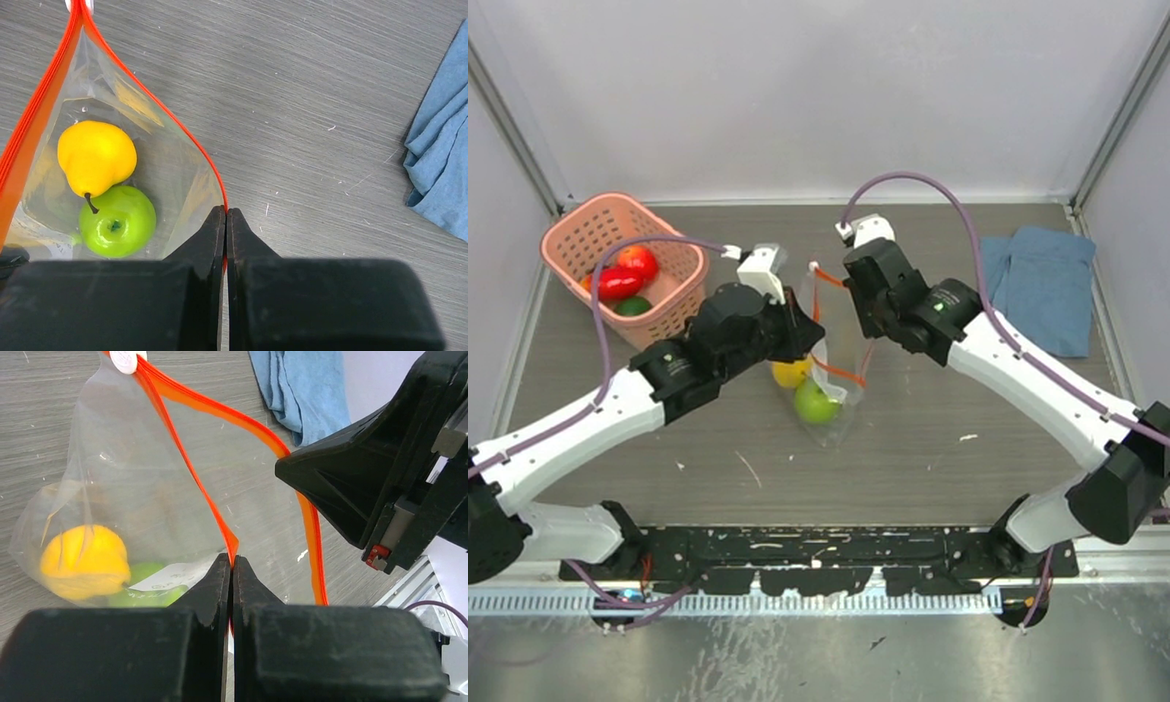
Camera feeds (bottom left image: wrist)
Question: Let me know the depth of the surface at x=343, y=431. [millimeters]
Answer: Close to 156 millimeters.

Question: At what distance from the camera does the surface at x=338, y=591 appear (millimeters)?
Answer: Close to 506 millimeters.

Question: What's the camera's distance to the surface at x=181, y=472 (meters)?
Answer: That's 0.403 meters.

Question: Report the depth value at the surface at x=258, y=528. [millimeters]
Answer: About 448 millimeters from the camera.

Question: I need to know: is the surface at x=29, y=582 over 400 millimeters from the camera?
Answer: no

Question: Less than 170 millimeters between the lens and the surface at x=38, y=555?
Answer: no

